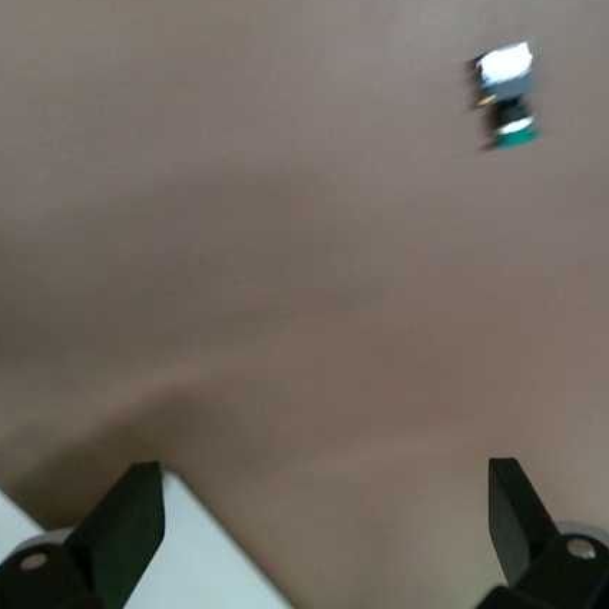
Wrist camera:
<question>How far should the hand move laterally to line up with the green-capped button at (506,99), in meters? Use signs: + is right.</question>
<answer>0.131</answer>
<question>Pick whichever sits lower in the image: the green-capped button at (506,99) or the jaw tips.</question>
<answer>the jaw tips</answer>
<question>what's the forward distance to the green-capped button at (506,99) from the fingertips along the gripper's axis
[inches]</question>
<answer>12.1</answer>
